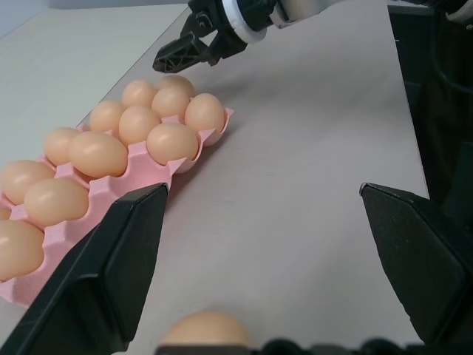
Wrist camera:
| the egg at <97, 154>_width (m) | 0.048 |
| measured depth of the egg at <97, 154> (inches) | 9.6 |
